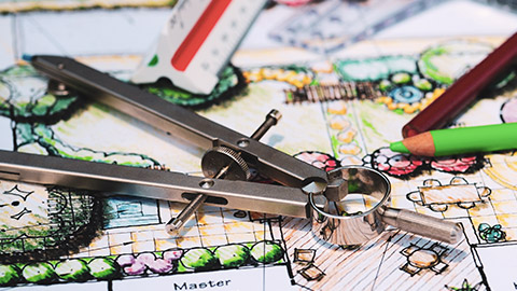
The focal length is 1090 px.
Q: depth from camera for the point at (209, 188)
Give it in centimetres. No need to be exact. Tell me briefly.
A: I'd estimate 28 centimetres.
Q: At what distance from the camera does the metal shaft at pixel (176, 119) appear, in centimetres? No need to be exact. Tell me briefly.
A: I'd say 31 centimetres.
Q: What's the straight distance from the metal shaft at pixel (176, 119) over to the point at (209, 188), in centimetres? No need to be exact. Tell me briefly.
A: ~3 centimetres
Q: distance from camera to the point at (461, 160), in centimetres? No need to be exact. Tell me briefly.
A: I'd estimate 31 centimetres.
Q: Say the depth of the point at (91, 217). Give it in centimetres. No need to be exact. Tell me briefly.
A: Somewhere near 29 centimetres.
Q: Report the depth value at the point at (309, 112). Give it in centimetres. No need to be exact. Tell me briefly.
A: Around 33 centimetres.
Q: dist the point at (91, 217) to the point at (461, 160), in centimetres? No need to be exact. Tell me briefly.
A: It's about 11 centimetres.
